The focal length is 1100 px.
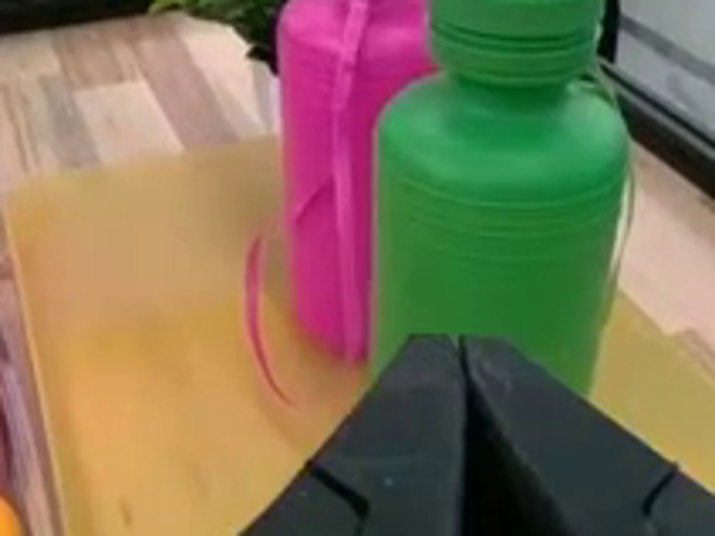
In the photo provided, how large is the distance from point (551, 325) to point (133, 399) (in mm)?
171

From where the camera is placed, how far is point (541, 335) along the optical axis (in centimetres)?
32.8

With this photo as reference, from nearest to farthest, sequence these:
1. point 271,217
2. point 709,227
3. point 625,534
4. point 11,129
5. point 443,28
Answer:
point 625,534, point 443,28, point 271,217, point 709,227, point 11,129

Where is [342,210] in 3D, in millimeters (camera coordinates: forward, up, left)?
(389, 21, 5)

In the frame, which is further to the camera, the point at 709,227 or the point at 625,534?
the point at 709,227

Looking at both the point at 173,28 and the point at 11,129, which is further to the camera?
the point at 173,28

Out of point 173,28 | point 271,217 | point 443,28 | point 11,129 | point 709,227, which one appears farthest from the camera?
point 173,28

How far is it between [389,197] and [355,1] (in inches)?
3.15

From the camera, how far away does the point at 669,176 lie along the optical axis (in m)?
0.559

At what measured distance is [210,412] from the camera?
0.411 metres

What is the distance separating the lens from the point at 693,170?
0.552m

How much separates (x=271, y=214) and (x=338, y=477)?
0.391 metres

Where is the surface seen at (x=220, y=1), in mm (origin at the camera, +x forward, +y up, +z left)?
(474, 117, 60)

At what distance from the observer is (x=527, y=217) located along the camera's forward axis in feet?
0.999

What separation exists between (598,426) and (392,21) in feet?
0.969

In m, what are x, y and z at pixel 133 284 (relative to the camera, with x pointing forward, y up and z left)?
(0.454, -0.006, 0.092)

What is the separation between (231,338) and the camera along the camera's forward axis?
44.7 centimetres

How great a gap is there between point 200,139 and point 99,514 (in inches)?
10.33

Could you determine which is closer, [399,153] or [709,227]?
[399,153]

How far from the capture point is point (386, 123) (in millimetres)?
321

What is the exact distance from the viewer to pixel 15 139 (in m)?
0.588

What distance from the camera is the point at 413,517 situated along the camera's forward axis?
0.226ft

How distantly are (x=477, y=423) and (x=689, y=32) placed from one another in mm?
3051
